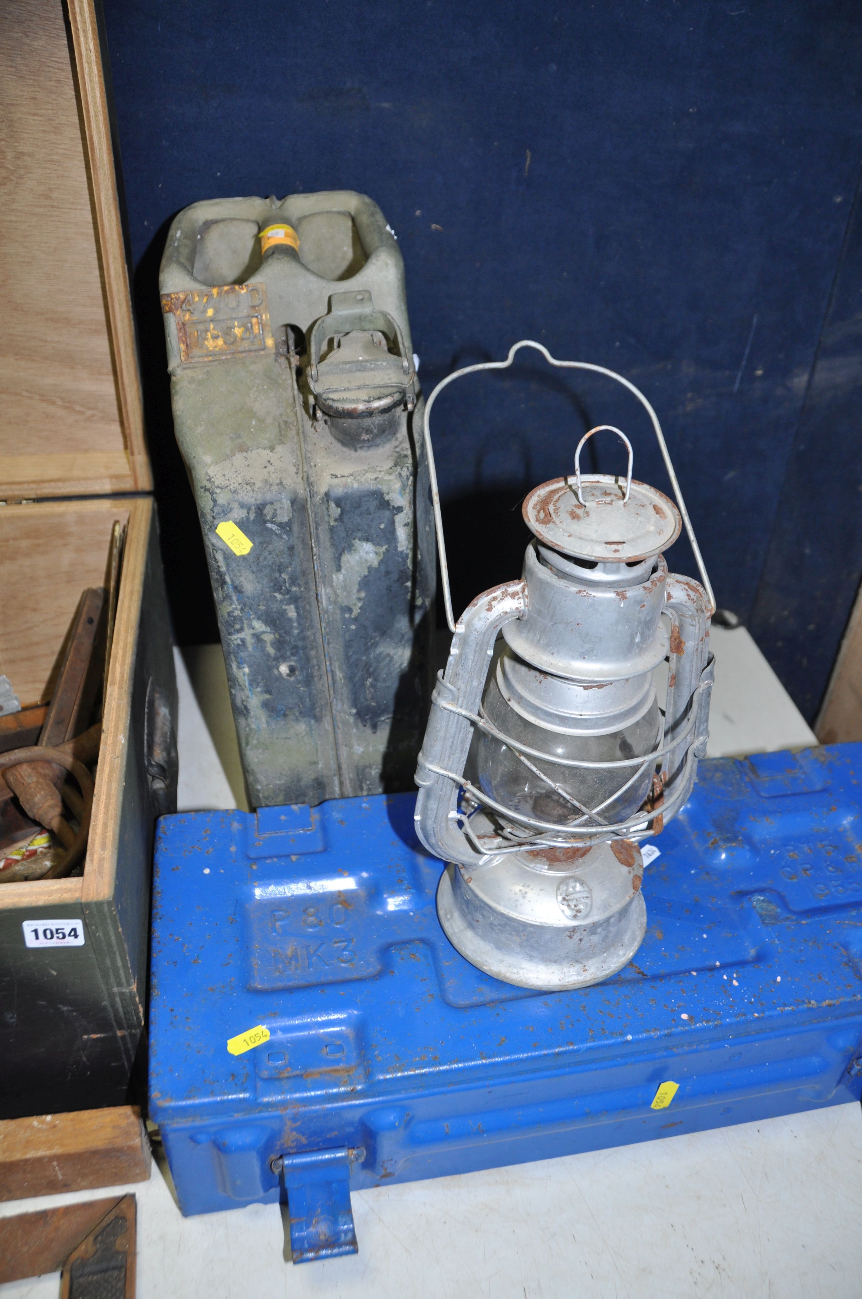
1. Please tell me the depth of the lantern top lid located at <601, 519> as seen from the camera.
~61.6 centimetres
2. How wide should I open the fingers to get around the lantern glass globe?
~9.0 centimetres
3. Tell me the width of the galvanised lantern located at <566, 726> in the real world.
~13.5 centimetres
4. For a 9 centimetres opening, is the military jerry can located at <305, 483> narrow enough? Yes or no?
no
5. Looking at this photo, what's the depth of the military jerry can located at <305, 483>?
~74.5 centimetres
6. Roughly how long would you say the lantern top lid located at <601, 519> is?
~7.3 centimetres
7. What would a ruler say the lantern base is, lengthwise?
~11.0 centimetres
